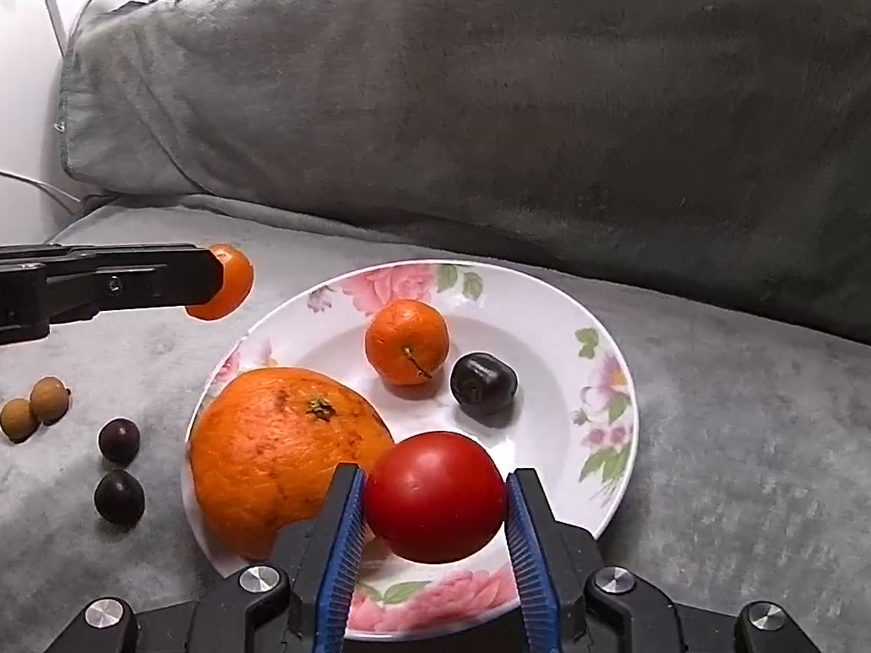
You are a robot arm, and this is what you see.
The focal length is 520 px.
Width across the dark plum, please. Use a full sentence.
=> The dark plum is roughly 2.9 cm across.
Which is further into the scene, the floral plate or the small tangerine? Use a full sentence.
=> Of the floral plate and the small tangerine, the more remote from the camera is the small tangerine.
Can the hand, opened 7 cm, get around the small tangerine? Reply YES or NO.
=> YES
Which of these is closer to the viewer: the grey blanket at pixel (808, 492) or the red tomato? Use a full sentence.
=> Of the grey blanket and the red tomato, the shallower in depth is the red tomato.
width check, the red tomato vs 5.4 cm: is it wider
Reply YES or NO.
=> NO
Please tell me whether the small orange fruit or the dark plum is farther from the camera. Use a full sentence.
=> Comparing the dark plum and the small orange fruit, the more distant object is the dark plum.
